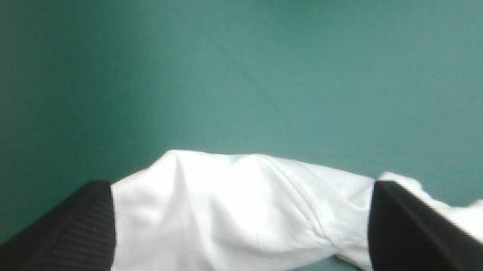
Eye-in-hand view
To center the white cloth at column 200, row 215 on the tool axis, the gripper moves 29 millimetres to the left and 120 millimetres down.
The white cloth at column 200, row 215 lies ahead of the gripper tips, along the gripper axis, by 164 millimetres.
